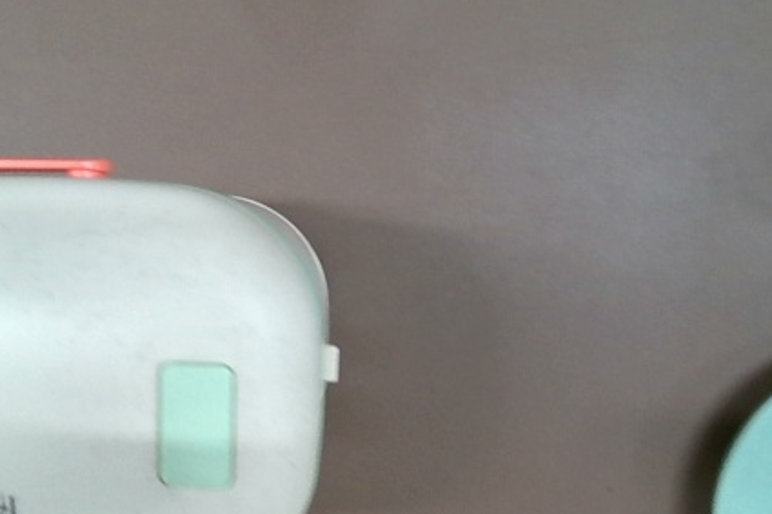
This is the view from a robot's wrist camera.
Check whether the width of the pale green button located at x=198, y=391 is under 5.2 cm.
Yes
Estimate the physical length of the pale green button located at x=198, y=391 from the picture. Round it. Tell me briefly.
Probably 4 cm.
What's the z-distance of the pale green button located at x=198, y=391 from the camera? Round it. Tell me briefly.
23 cm.
